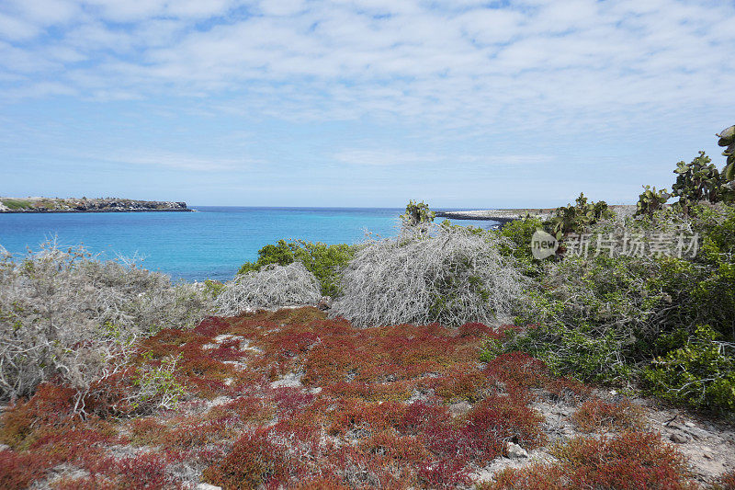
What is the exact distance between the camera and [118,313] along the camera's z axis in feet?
29.4

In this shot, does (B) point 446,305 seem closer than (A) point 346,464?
No

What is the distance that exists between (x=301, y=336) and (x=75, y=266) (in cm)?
674

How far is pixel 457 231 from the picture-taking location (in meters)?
12.6

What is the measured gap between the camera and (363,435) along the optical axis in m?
5.13

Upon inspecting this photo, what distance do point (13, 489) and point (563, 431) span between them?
646cm

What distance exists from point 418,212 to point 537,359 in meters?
9.35

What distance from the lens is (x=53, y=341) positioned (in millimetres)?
5715

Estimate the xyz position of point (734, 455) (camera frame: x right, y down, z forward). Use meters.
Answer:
(4.21, 2.41, 4.18)

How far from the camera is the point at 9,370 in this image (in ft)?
18.9

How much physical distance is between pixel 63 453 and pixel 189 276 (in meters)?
27.8

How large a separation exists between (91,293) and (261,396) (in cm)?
456

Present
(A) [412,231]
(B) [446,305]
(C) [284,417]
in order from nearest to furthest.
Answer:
(C) [284,417] < (B) [446,305] < (A) [412,231]

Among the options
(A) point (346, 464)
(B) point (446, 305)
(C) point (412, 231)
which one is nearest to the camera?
(A) point (346, 464)

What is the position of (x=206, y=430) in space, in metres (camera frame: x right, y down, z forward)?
(-2.28, 2.62, 5.14)

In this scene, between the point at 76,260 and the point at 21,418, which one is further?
the point at 76,260

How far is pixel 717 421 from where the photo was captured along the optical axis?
490cm

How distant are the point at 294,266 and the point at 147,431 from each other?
34.4 feet

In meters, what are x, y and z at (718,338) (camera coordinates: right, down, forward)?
(5.66, 1.51, 5.86)

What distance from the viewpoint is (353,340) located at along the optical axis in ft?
32.0

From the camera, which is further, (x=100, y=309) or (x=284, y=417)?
(x=100, y=309)

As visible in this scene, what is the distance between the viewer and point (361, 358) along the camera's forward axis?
27.0ft

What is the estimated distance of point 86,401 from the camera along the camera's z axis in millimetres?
5641
